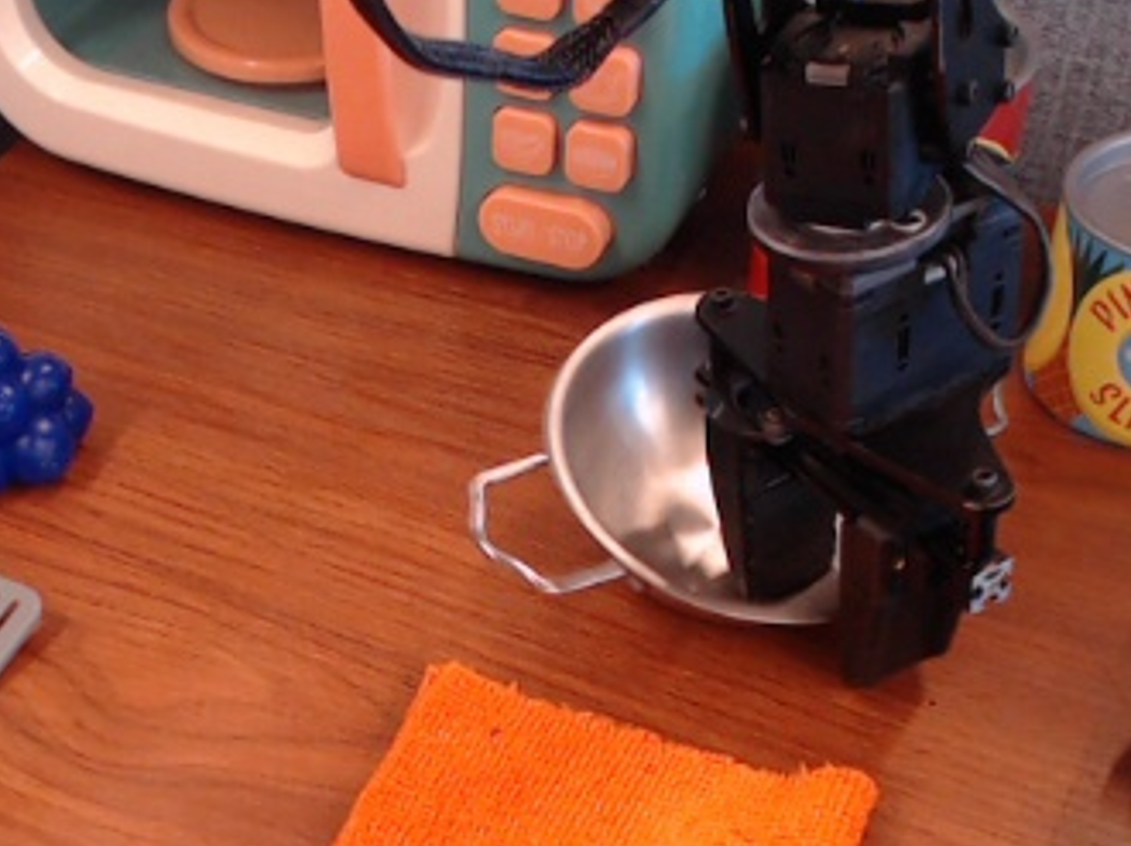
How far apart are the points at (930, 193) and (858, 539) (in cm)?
7.2
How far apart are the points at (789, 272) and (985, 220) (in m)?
0.040
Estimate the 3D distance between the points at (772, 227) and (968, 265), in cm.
4.4
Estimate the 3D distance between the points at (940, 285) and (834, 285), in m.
0.026
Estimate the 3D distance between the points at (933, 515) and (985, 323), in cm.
4.3
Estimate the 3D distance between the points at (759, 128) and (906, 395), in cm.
6.4
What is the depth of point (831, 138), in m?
0.403
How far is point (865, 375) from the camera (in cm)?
43.2
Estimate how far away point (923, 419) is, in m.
0.439
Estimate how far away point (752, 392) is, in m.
0.479
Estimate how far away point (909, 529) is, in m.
0.435
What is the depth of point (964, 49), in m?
0.393
